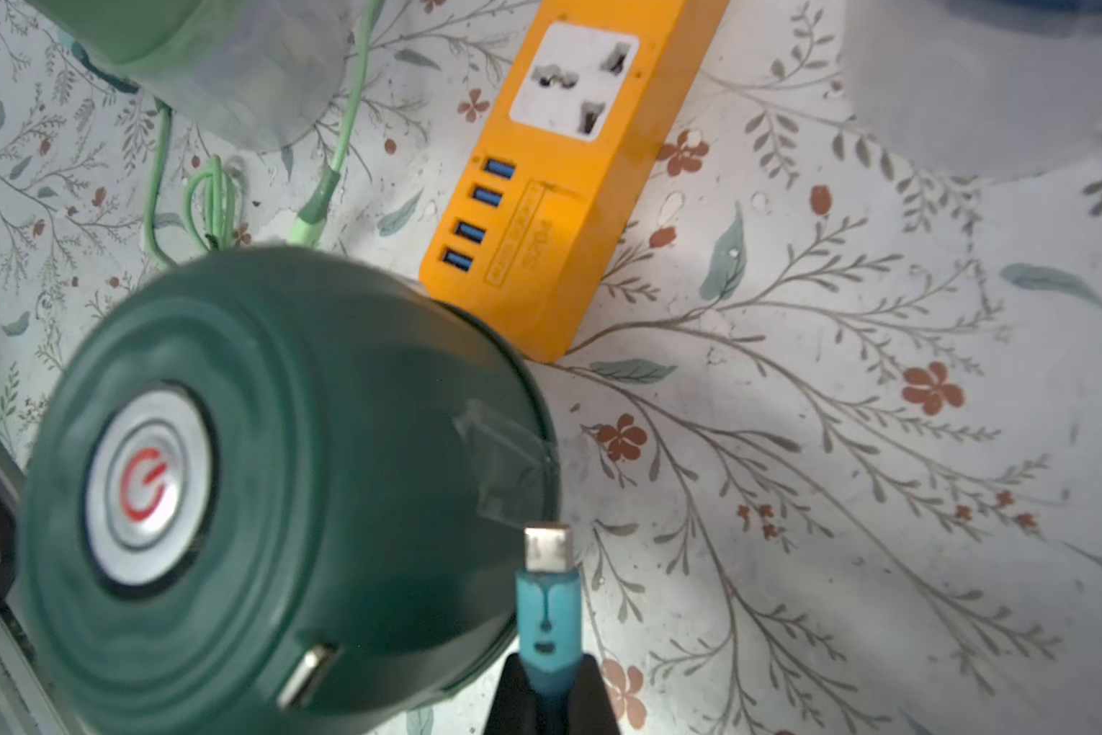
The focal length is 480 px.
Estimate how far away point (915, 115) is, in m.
0.149
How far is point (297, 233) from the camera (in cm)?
18.7
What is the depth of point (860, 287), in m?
0.146
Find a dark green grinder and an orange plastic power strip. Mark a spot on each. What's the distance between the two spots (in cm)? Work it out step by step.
Dark green grinder: pixel (266, 527), depth ≈ 6.7 cm
Orange plastic power strip: pixel (579, 125), depth ≈ 15.3 cm
Gap in the image plane ≈ 11.0 cm
Depth gap = 15.3 - 6.7 = 8.6 cm
Total distance = √(gap in the image plane² + depth gap²) = √(11.0² + 8.6²) = 14.0 cm
